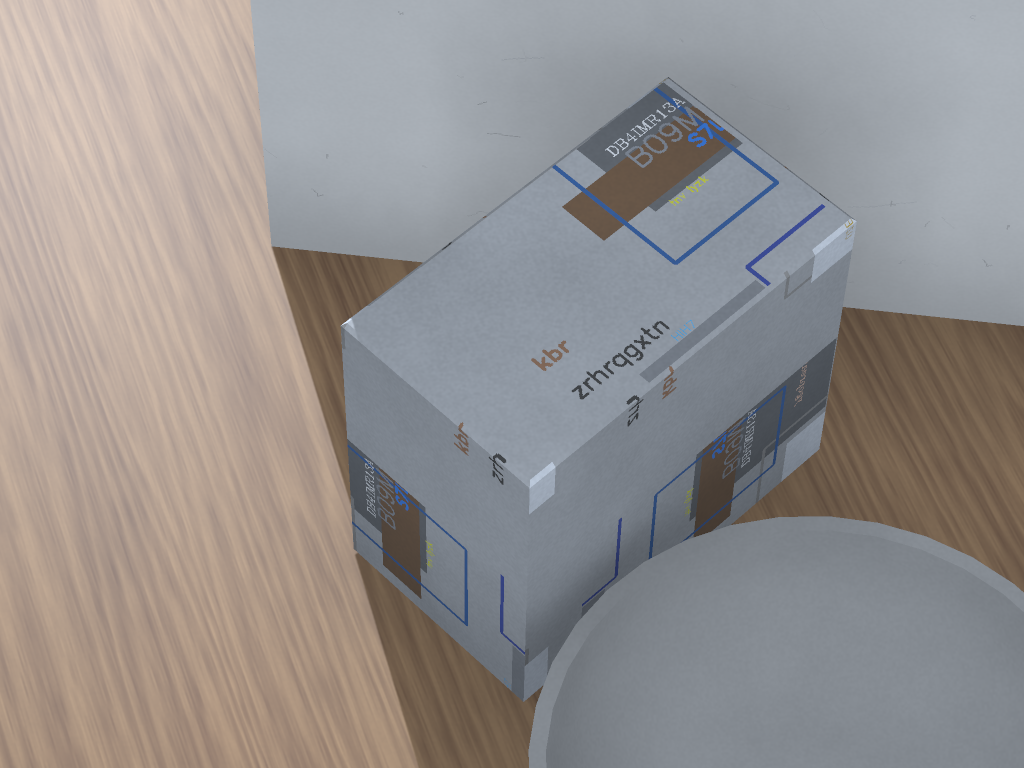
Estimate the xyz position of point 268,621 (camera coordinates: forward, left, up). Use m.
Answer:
(0.586, 0.046, -0.045)

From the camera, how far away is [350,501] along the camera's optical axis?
0.60 meters

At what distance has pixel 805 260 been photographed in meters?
0.54

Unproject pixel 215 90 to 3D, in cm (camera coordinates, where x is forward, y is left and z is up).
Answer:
(66.0, 6.3, 6.2)

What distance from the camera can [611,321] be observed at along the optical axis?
535mm

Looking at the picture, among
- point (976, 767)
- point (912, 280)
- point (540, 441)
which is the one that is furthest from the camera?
point (912, 280)

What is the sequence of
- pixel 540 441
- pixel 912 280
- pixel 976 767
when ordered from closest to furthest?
pixel 540 441 < pixel 976 767 < pixel 912 280

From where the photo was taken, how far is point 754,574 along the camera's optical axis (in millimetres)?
570

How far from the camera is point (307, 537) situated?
0.60 m

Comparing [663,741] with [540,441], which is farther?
[663,741]

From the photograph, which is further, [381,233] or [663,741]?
[381,233]

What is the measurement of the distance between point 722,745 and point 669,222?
9.7cm

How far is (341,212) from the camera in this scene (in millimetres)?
625

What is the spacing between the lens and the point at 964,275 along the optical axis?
2.022 feet

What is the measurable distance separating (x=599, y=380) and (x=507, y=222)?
0.04 m

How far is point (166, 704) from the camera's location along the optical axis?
575 millimetres

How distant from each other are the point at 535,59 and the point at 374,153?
0.04 m

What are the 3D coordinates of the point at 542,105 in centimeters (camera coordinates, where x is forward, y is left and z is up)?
(59.0, -0.6, 5.3)

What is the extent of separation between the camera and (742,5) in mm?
560

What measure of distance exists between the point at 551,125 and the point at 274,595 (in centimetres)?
10.4

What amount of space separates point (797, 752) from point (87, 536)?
0.14 metres

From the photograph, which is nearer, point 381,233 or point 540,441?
point 540,441

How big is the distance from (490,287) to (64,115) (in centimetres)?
15.3
